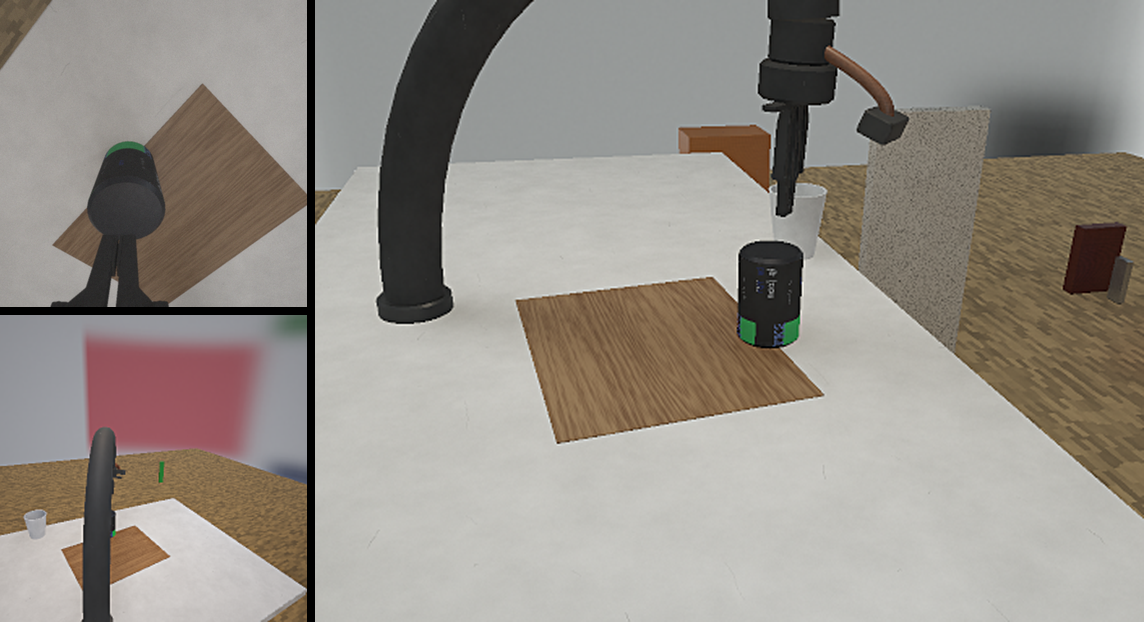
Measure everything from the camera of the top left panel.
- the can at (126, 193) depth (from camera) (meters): 0.163
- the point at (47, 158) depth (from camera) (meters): 0.258
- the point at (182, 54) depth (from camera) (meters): 0.230
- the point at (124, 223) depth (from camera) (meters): 0.175
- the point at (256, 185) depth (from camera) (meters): 0.309
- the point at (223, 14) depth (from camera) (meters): 0.221
